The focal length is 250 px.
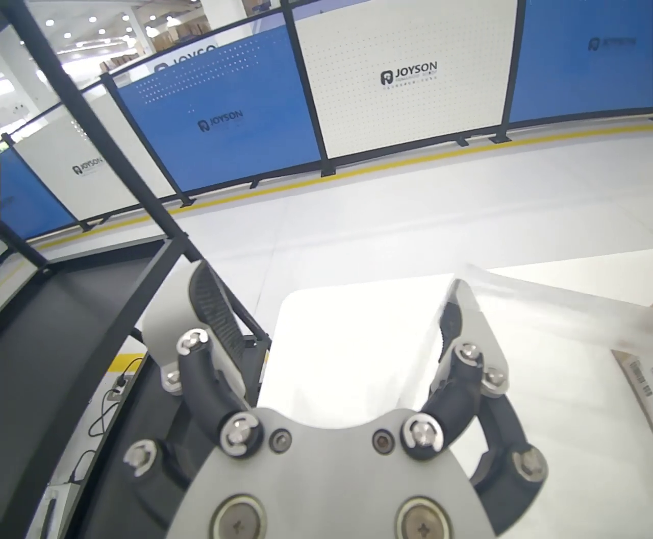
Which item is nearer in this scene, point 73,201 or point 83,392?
point 83,392

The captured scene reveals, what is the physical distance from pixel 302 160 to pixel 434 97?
46.56 inches

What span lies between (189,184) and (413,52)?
225.8 centimetres

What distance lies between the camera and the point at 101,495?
0.471 m

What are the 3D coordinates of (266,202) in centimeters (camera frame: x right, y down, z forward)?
(-58.4, -59.1, 212.7)

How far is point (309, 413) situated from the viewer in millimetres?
272

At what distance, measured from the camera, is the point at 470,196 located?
5.162ft

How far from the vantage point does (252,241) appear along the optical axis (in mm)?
1736

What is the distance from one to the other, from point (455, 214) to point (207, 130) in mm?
2086

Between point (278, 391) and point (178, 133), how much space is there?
100.19 inches

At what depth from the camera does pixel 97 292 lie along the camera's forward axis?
356 mm

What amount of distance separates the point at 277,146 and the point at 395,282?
7.109 feet

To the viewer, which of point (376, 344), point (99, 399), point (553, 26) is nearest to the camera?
point (376, 344)

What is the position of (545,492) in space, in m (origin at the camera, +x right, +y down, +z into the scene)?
(0.180, 0.190, 0.181)

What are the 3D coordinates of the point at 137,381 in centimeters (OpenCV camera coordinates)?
(-53.6, 30.7, 63.8)

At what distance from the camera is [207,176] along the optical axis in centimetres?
233.5

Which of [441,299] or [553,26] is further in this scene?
[553,26]

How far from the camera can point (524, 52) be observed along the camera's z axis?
1587mm

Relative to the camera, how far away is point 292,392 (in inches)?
11.53

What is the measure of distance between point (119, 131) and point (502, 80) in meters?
3.153

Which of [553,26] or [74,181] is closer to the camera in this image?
[553,26]

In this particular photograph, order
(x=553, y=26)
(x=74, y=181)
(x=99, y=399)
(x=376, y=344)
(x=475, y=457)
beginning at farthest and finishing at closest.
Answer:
(x=74, y=181), (x=553, y=26), (x=99, y=399), (x=376, y=344), (x=475, y=457)

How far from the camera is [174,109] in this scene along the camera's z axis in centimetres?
191.9
